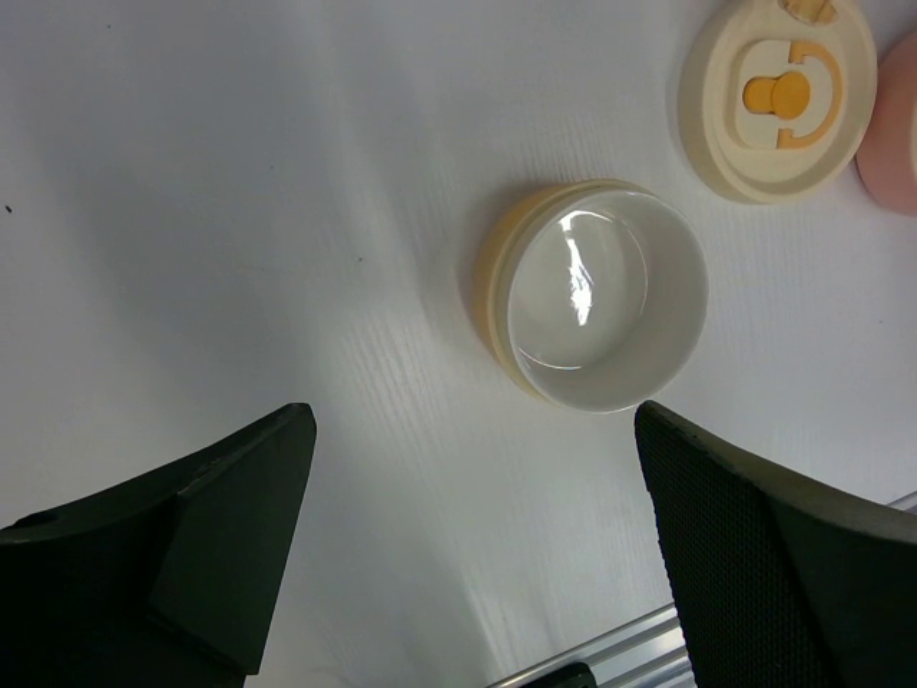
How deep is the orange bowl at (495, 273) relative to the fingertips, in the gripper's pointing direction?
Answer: 0.115 m
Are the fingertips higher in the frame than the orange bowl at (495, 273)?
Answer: No
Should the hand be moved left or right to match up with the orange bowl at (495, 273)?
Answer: Right
